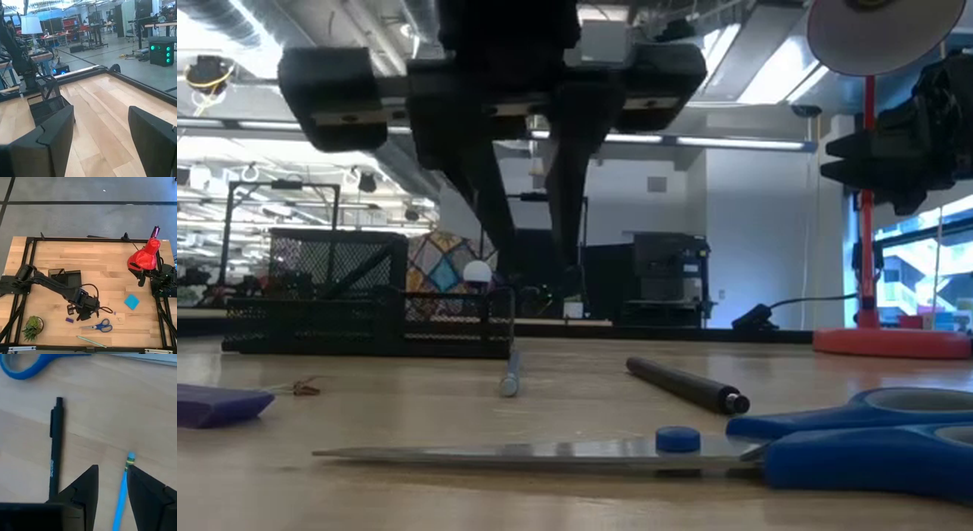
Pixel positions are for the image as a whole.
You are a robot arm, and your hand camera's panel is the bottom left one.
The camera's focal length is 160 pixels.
What translation, sideways and vertical only, points the jaws at the blue pencil @ (122, 491)? [inches] Answer in a sentence.
It needs 0.6 inches right and 1.9 inches down.
How far forward along the gripper's axis does the blue pencil @ (122, 491) sit relative to the gripper's fingertips? [inches] Tell me briefly.
1.7 inches more.
